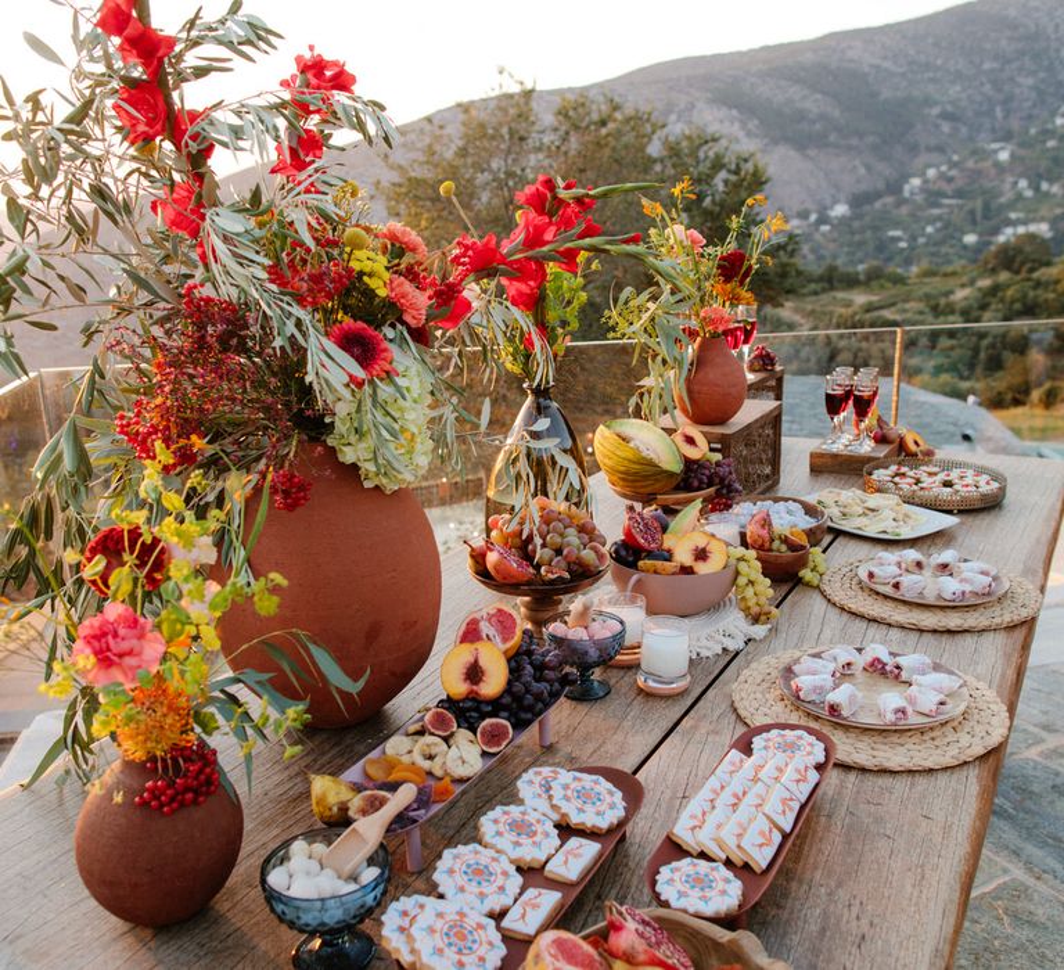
<question>Looking at this photo, what's the depth of the floral arrangement near <158, 650> (centimeters)?</question>
<answer>128 cm</answer>
<question>Depth to the round woven mat near <870, 742>, please. Use centimeters.</question>
<answer>173 cm</answer>
<question>Am I right that the large terracotta vase near <341, 591> is closer to the camera than the spot at pixel <158, 712>, or not? Write 1 for yes and 0 for no.</question>
<answer>0</answer>
